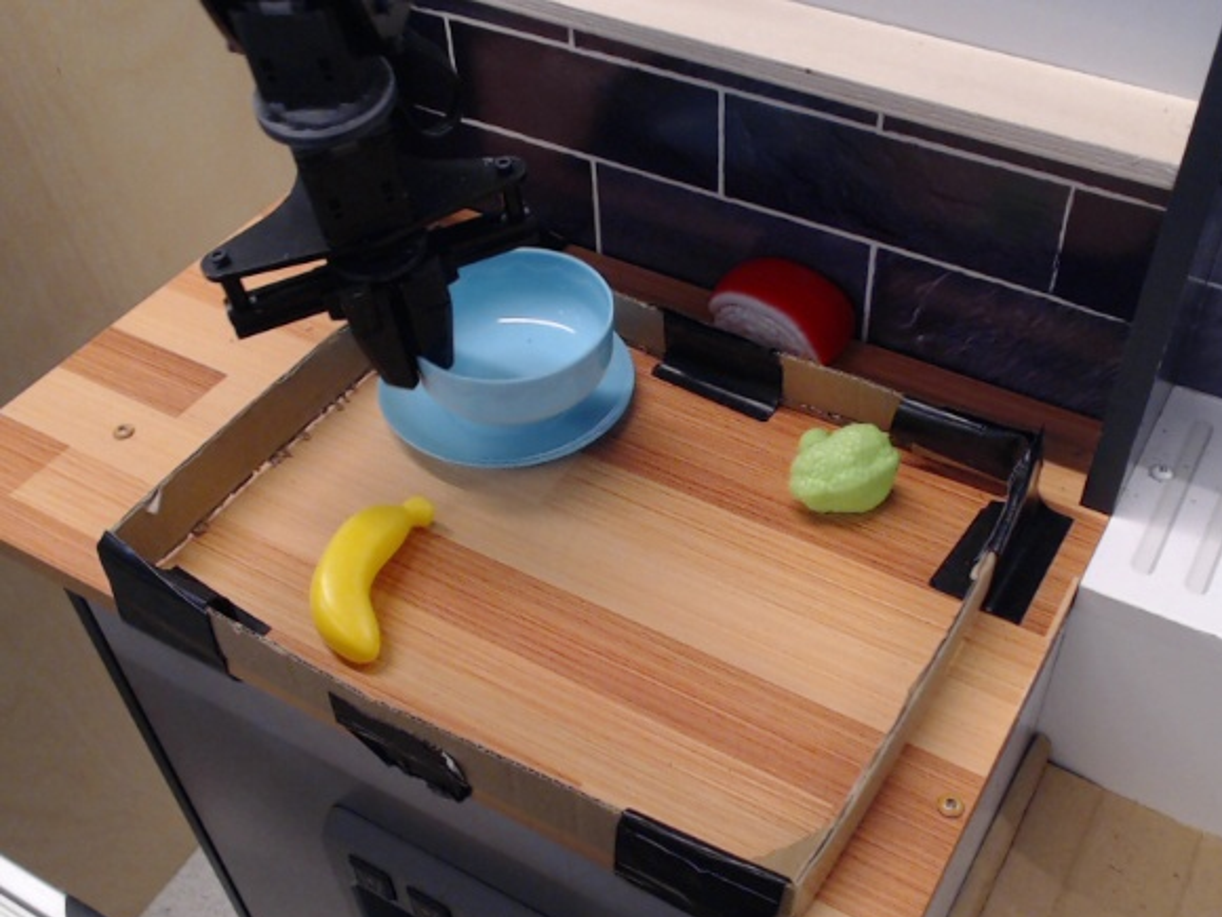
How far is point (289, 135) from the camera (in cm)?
35.7
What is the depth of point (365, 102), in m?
0.362
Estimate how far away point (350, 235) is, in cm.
39.3
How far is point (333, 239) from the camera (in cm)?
39.2
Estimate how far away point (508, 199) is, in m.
0.418
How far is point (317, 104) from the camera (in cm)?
35.7
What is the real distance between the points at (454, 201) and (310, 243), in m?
0.046
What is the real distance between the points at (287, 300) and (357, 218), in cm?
4.0
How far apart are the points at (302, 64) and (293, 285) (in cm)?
8.3
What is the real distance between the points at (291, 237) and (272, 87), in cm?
5.5
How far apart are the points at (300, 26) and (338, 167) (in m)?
0.046
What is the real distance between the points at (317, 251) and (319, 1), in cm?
8.2
